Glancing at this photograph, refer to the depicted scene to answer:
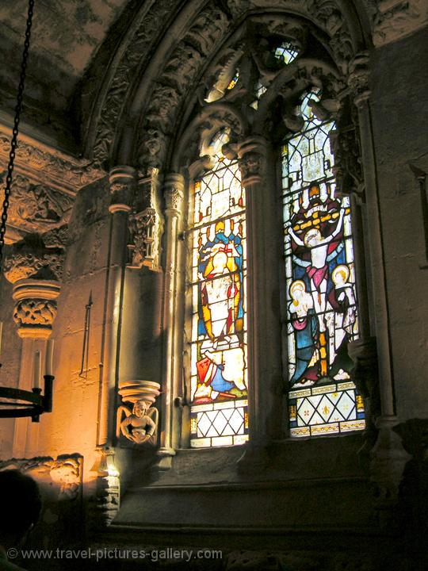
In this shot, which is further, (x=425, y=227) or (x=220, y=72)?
(x=220, y=72)

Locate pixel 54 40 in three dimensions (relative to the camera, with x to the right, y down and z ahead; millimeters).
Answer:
(-1504, -2303, 6445)

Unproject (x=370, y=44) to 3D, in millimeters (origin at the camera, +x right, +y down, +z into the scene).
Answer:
(1035, -1595, 4523)

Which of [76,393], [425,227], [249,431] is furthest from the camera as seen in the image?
[76,393]

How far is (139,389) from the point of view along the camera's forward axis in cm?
545

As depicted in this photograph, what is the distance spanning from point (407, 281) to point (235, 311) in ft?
6.31

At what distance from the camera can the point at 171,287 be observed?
19.4 ft

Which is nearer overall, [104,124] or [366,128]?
[366,128]

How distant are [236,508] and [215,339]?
1499 millimetres

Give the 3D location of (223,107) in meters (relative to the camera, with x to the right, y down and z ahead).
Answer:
(0.09, -1.57, 6.04)

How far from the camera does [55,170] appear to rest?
6430 mm

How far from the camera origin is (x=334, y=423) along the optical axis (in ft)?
15.1

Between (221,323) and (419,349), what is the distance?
2.17 metres

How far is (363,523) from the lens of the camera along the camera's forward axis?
3797 mm

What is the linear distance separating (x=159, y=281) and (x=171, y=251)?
290mm

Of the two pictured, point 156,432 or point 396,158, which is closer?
point 396,158

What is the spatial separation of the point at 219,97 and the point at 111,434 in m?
3.22

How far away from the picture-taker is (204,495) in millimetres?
4820

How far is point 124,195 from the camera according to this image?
615 cm

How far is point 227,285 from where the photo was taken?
18.7 ft

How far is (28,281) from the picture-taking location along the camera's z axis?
6348mm

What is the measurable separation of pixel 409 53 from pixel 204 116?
2363 mm

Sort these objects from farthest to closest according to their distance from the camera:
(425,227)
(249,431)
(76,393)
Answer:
(76,393) → (249,431) → (425,227)
